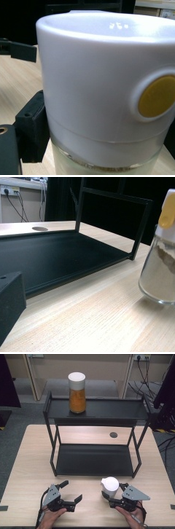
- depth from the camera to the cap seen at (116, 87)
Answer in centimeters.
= 5.0
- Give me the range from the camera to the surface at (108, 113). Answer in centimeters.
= 5.5
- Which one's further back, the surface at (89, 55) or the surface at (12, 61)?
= surface at (12, 61)
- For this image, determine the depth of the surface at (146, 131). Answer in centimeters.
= 6.2
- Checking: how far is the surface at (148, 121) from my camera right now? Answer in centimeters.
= 6.0
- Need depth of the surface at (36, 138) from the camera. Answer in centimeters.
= 7.2
